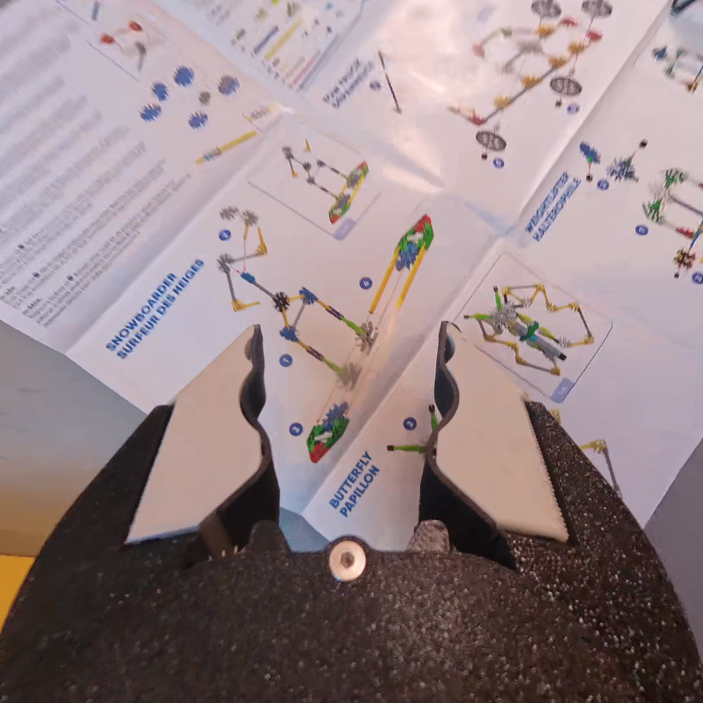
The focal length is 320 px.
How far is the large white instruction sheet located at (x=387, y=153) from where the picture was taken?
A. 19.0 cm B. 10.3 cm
A. 19.0 cm
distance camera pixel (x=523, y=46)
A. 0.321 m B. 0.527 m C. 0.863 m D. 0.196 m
D. 0.196 m
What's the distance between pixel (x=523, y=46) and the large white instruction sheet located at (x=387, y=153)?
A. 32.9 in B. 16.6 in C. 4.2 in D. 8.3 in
C. 4.2 in
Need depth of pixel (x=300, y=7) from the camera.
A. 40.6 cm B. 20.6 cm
B. 20.6 cm
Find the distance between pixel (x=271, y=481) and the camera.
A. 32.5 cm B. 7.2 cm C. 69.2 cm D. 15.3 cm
B. 7.2 cm
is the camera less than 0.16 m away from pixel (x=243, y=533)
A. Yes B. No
A. Yes
